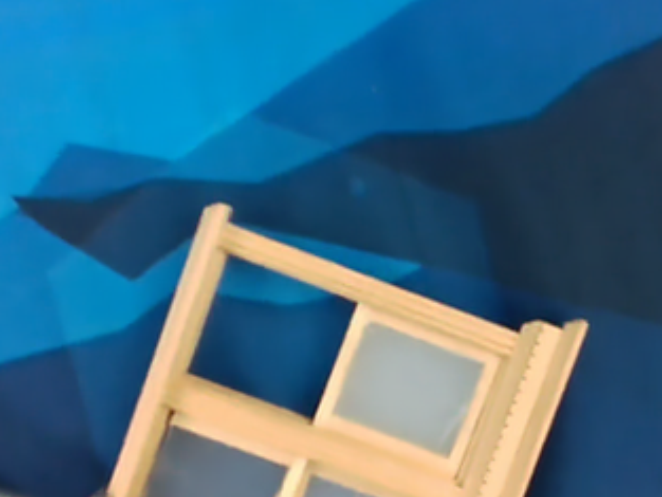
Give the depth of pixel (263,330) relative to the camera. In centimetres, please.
It's 38.2 cm away.
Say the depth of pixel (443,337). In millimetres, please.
Pixel (443,337) sits about 359 mm away.
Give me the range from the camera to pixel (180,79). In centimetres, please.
Pixel (180,79) sits about 37.9 cm away.
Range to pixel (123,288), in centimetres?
Pixel (123,288) sits about 39.3 cm away.
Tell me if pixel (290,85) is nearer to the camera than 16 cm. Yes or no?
No
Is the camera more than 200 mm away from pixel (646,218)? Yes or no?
Yes
